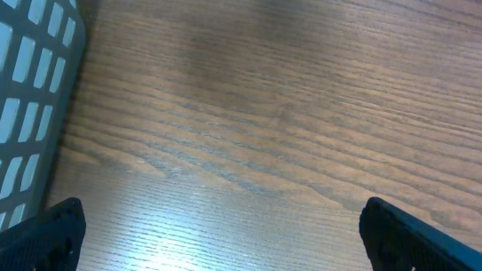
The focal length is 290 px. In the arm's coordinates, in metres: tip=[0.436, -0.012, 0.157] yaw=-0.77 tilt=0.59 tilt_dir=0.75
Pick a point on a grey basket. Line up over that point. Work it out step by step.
Grey basket: at (11, 29)
Going straight down, the gripper lands at: (213, 174)
Gap right in the image ≈ -0.108 m
Gap up in the image ≈ 0.082 m
Image right, in the arm's axes = (cos(yaw), sin(yaw)) = (cos(-0.77), sin(-0.77)) = (0.718, -0.696)
Image up, in the arm's axes = (-sin(yaw), cos(yaw)) = (0.696, 0.718)
Move = gap right × image right + gap up × image up = -0.108 × (0.718, -0.696) + 0.082 × (0.696, 0.718) = (-0.020, 0.134) m
Goal = tip + move = (0.436, -0.012) + (-0.020, 0.134) = (0.416, 0.122) m
Distance to move = √((-0.020)² + 0.134²) = 0.135 m
Lined up before moving (within 0.02 m)? 0.135 ≥ 0.02, so no
